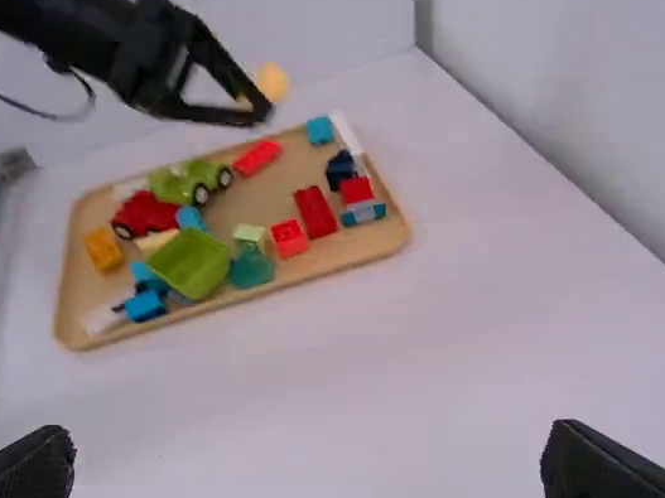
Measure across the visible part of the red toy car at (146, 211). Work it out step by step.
Physical size ≈ 7.5 cm
Edges: (111, 221), (174, 205)
Apparent size = sqrt((174 - 111)^2 + (221 - 205)^2) = 65 px
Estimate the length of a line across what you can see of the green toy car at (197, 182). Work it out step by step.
Physical size ≈ 10.1 cm
Edges: (148, 182), (231, 182)
Apparent size = 231 - 148 = 83 px
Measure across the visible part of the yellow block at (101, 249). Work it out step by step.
Physical size ≈ 3.5 cm
Edges: (89, 256), (117, 242)
Apparent size = sqrt((117 - 89)^2 + (256 - 242)^2) = 31 px
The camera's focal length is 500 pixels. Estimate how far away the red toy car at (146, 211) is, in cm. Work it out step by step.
Distance from the camera = focal length * physical size / apparent size = 500 * 7.5 / 65 = 57.7 cm
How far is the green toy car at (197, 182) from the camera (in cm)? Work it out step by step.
Distance from the camera = focal length * physical size / apparent size = 500 * 10.1 / 83 = 60.8 cm
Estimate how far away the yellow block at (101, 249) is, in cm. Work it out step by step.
Distance from the camera = focal length * physical size / apparent size = 500 * 3.5 / 31 = 56.5 cm
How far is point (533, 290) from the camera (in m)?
0.444
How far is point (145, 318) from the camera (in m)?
0.479
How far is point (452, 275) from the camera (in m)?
0.471
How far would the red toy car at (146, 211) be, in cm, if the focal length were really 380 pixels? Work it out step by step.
Distance from the camera = focal length * physical size / apparent size = 380 * 7.5 / 65 = 43.8 cm
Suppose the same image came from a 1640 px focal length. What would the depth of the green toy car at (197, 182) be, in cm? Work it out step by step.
Distance from the camera = focal length * physical size / apparent size = 1640 * 10.1 / 83 = 199.6 cm
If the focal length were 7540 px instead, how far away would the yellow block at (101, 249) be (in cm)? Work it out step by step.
Distance from the camera = focal length * physical size / apparent size = 7540 * 3.5 / 31 = 851.3 cm
